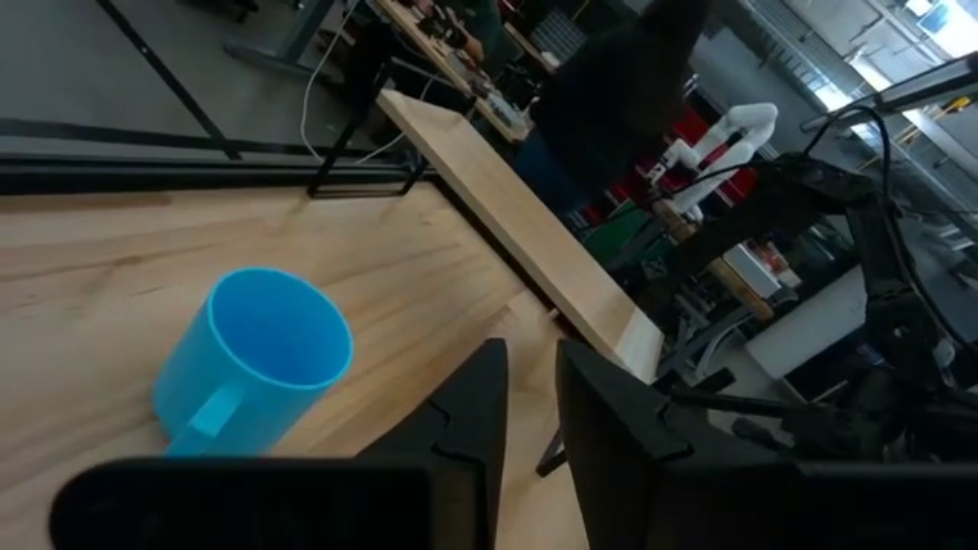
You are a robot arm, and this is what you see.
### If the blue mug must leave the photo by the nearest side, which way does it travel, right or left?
left

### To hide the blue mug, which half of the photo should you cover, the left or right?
left

